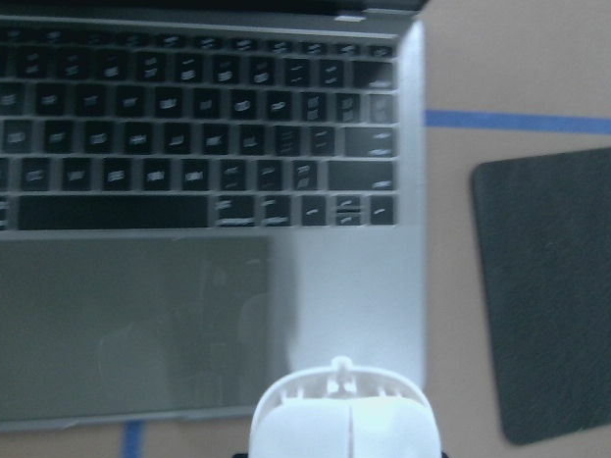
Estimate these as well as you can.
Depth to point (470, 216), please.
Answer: Approximately 11 inches.
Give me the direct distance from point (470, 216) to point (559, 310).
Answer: About 3 inches, straight-line.
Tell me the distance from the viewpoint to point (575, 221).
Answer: Somewhere near 11 inches.
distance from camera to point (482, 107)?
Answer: I'd estimate 11 inches.
